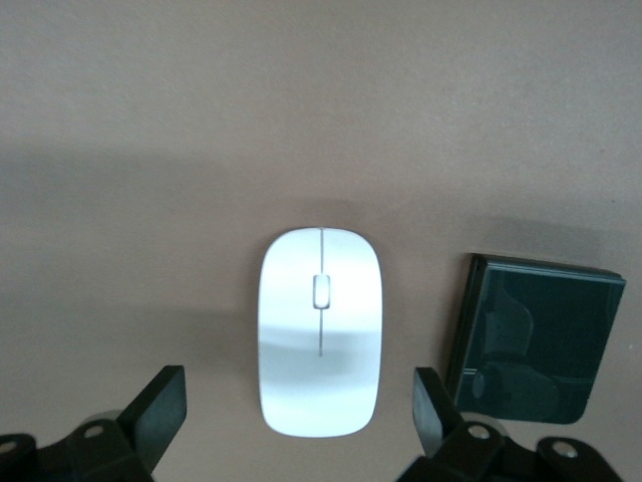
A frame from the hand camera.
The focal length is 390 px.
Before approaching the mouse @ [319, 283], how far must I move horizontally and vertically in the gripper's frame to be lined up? 0.3 inches right / 1.8 inches up.
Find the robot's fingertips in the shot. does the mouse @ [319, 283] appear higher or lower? Higher.
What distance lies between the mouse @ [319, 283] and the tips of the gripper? Approx. 1.8 inches.
